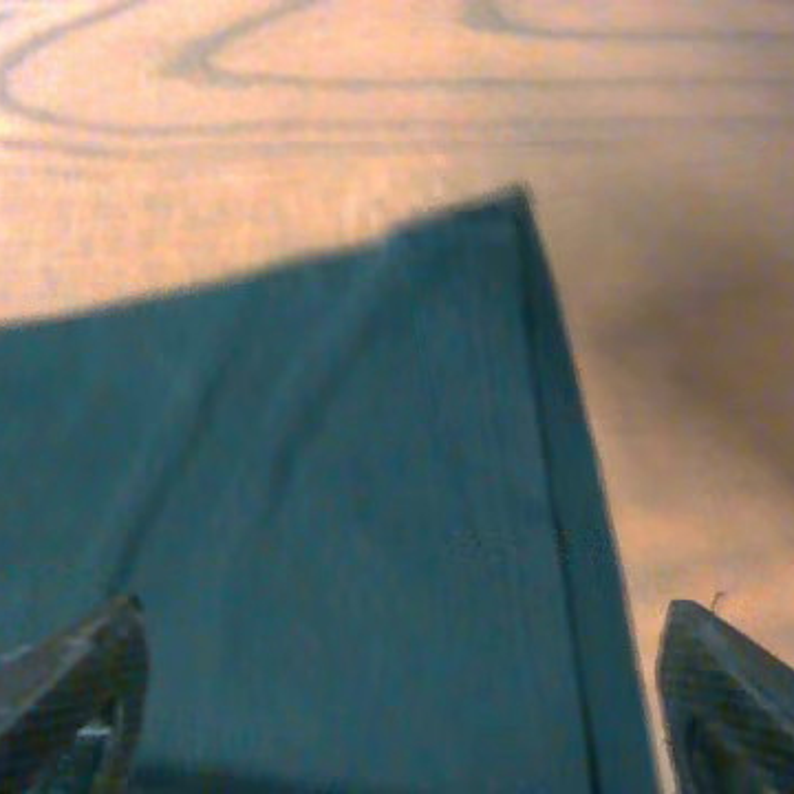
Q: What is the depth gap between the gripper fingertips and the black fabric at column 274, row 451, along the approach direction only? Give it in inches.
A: 6.2 inches
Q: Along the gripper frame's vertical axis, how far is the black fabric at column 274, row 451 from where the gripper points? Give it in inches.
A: Down by 2.2 inches
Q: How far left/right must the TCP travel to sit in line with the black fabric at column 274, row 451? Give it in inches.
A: Left by 1.9 inches
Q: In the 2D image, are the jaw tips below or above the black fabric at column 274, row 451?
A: Below
